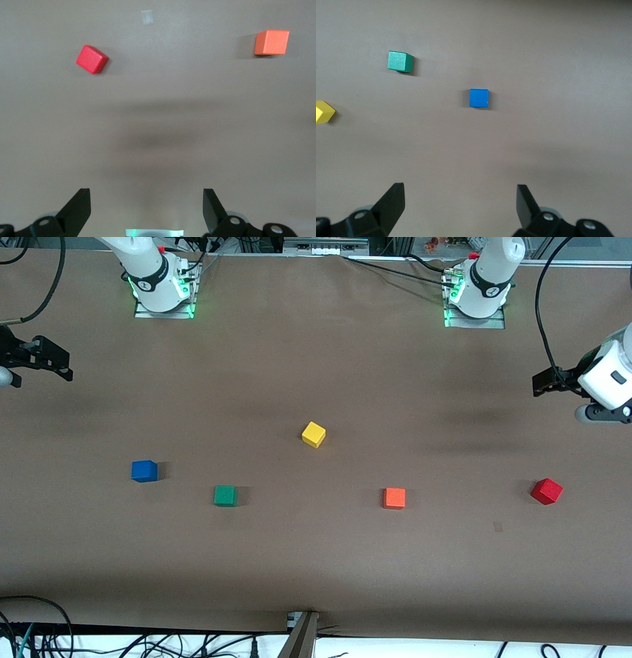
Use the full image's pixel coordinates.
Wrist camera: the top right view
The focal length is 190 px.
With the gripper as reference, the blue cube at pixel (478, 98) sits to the right.
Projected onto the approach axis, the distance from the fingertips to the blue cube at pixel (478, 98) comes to 37.5 centimetres.
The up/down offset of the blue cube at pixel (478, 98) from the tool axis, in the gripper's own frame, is 7.4 centimetres up.
